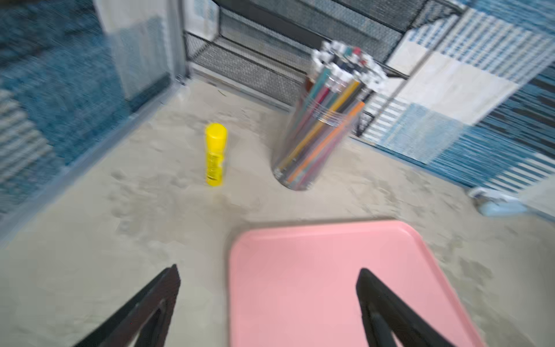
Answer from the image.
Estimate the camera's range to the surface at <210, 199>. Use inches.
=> 10.9 inches
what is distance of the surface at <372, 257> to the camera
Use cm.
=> 27.9 centimetres
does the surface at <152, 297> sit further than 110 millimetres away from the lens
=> no
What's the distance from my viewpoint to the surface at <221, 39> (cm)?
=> 39.8 centimetres
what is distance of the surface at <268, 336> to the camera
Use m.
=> 0.203 metres
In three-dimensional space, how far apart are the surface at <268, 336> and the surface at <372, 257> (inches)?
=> 6.8 inches
